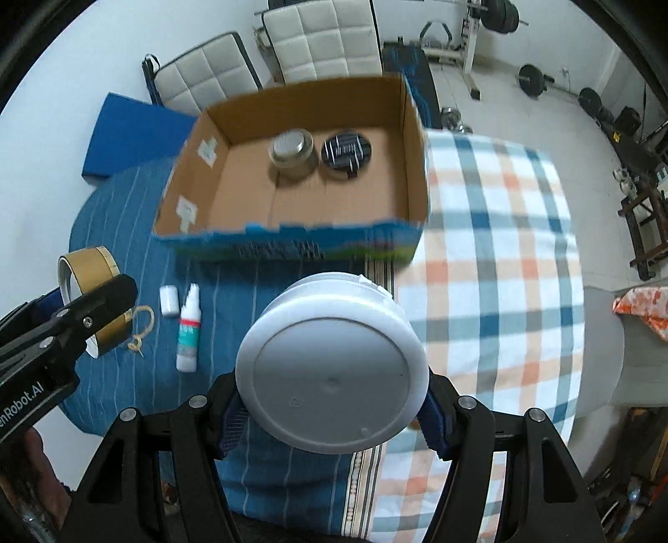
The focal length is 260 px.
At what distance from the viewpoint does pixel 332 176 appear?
0.36m

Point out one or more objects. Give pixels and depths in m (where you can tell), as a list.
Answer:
- box [413,138]
- white round jar [332,368]: 0.080 m
- blue cloth [125,234]: 0.419 m
- spray bottle [189,328]: 0.329 m
- checked cloth [501,251]: 0.292 m

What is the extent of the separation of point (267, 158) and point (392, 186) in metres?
0.21

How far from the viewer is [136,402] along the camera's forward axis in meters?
0.34

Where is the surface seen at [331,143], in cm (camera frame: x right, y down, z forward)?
(0.0, -20.3, 33.6)

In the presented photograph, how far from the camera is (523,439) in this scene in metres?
0.05

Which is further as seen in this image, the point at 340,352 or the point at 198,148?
the point at 198,148

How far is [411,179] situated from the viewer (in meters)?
0.30

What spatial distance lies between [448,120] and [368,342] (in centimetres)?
147.6

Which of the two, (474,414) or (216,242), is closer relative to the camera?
(474,414)

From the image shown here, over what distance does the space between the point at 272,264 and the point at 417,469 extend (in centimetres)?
33.9

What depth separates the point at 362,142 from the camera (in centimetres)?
32.7

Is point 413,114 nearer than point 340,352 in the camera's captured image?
No

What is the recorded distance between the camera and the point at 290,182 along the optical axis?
0.37m

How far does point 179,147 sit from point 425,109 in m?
1.15

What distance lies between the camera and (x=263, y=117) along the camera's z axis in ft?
1.16

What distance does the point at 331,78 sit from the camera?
0.914 feet

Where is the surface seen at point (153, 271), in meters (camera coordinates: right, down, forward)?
(-0.326, -0.021, 0.387)
